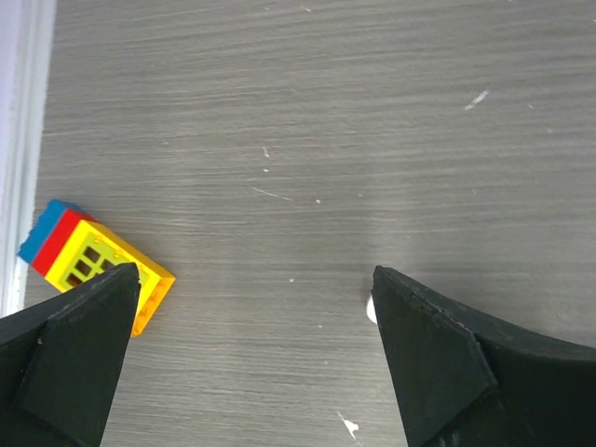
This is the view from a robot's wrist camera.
How far back from the lens is the surface at [426, 113]? I need it in mm. Roughly is fine. Number only.
360
Let me know the depth of the surface at [273, 426]. I need it in mm. Roughly is fine. Number only.
336
I want to know how far the surface at [241, 286] is from the surface at [273, 426]. I need it in mm. Roughly is fine. Number only.
121
Estimate, in the real 3D scene, the distance from the surface at [426, 113] to the surface at [6, 124]. I need it in mm. Roughly is fine. Number only.
472
How much distance separates the camera from the surface at [353, 111]? I need it in mm. Roughly is fine. Number only.
368
